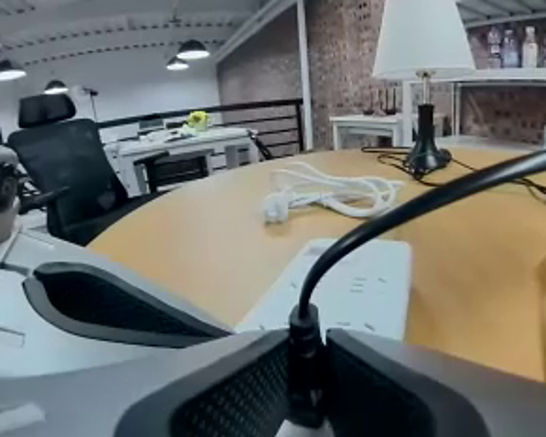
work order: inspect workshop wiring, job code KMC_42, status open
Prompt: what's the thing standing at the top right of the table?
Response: it's a table lamp with a white shade and a dark base.

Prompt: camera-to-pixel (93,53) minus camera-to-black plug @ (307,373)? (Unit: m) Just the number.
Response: 4.11

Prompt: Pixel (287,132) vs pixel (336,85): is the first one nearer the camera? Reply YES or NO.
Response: NO

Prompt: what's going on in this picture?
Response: a robot gripper is holding a black plug over a white power strip on a round wooden table, with an office-like room in the background.

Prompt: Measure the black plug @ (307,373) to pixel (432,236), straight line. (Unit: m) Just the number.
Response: 0.23

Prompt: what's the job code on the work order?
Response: the job code is KMC_42.

